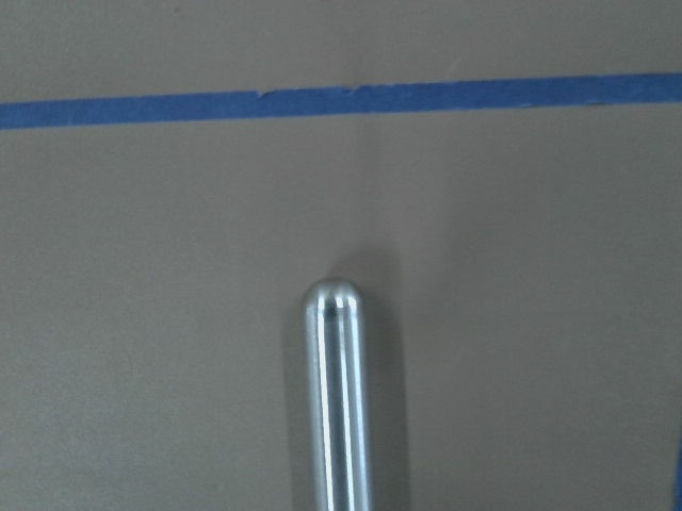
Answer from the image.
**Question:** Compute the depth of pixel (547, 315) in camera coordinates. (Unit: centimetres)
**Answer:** 19.0cm

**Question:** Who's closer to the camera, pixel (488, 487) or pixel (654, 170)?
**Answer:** pixel (654, 170)

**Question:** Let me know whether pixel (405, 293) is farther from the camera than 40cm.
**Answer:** no

